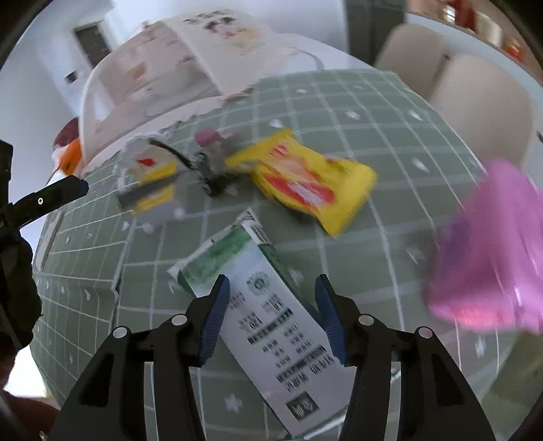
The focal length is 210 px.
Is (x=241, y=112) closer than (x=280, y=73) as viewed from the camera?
Yes

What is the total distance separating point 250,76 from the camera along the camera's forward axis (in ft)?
1.08

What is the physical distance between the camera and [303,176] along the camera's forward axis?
0.543 feet

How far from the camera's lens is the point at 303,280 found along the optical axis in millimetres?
138

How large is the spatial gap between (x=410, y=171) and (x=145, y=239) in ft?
0.88

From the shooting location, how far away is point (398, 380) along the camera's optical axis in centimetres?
8.9

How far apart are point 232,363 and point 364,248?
4.78 inches

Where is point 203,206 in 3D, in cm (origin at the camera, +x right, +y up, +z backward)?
(-6.3, 2.0, -18.9)

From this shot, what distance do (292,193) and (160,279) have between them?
131mm

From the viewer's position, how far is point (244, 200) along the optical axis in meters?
0.18

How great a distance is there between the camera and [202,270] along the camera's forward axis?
0.421 ft

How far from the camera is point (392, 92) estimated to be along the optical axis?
0.784 feet

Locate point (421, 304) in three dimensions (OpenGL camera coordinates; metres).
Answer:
(0.102, -0.052, -0.109)

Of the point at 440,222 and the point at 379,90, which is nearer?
the point at 440,222

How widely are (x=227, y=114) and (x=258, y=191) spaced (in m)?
0.17

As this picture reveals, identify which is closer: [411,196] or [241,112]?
[411,196]

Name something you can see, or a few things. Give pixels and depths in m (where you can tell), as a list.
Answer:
- yellow snack bag [306,187]: 0.158 m
- small pink bin [491,257]
- yellow-and-white carton [153,184]: 0.180 m
- flattened white-and-green carton [271,322]

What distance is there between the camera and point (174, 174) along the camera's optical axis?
0.19m
